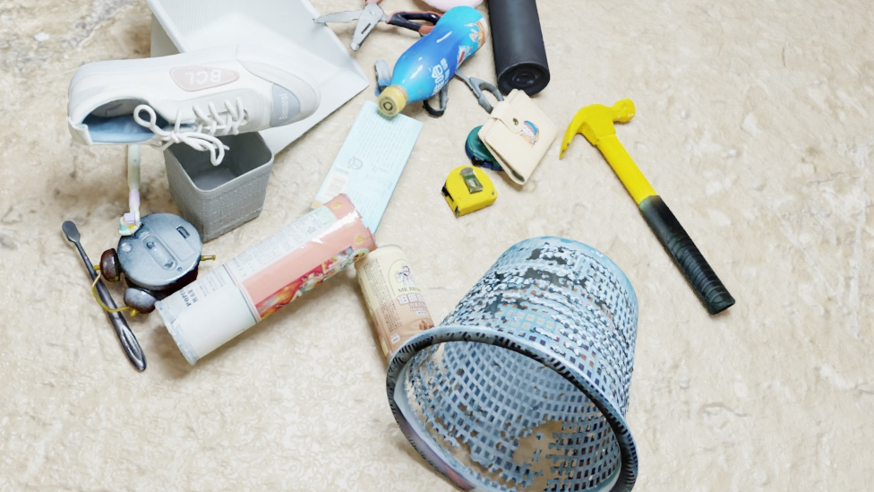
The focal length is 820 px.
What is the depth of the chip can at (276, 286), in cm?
81.2
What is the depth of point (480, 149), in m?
0.996
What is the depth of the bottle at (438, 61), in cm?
101.0
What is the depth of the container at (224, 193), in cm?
86.7
